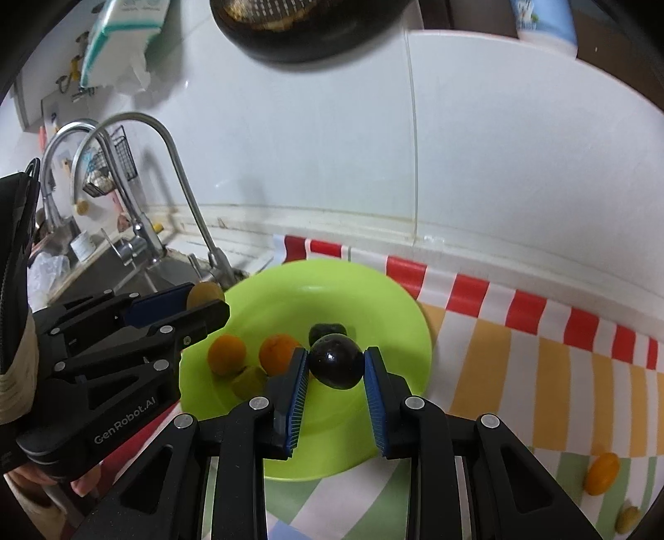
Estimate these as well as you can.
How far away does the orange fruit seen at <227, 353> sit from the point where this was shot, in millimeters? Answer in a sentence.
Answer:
The camera sees the orange fruit seen at <227, 353> at a depth of 189 mm.
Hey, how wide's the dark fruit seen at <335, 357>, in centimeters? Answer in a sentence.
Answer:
Edge to edge, the dark fruit seen at <335, 357> spans 2.6 cm.
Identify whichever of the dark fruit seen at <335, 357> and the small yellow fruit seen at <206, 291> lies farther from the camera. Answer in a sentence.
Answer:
Of the pair the dark fruit seen at <335, 357> and the small yellow fruit seen at <206, 291>, the one farther out is the small yellow fruit.
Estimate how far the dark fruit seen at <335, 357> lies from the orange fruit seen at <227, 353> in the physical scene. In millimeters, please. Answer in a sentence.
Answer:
distance from the orange fruit seen at <227, 353> to the dark fruit seen at <335, 357> is roughly 125 mm
